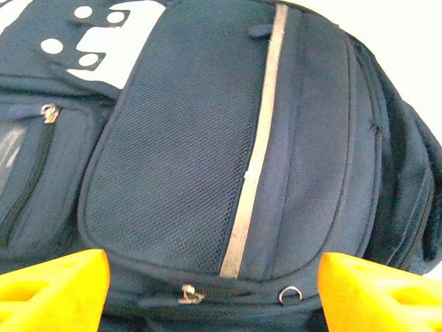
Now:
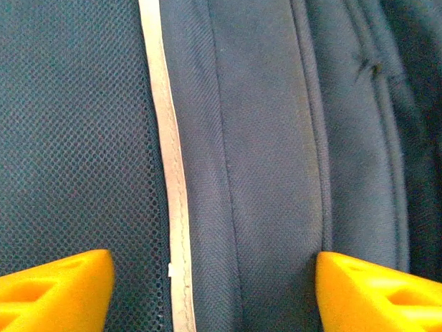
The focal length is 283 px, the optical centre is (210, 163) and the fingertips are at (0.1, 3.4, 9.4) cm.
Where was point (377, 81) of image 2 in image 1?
[377, 135]
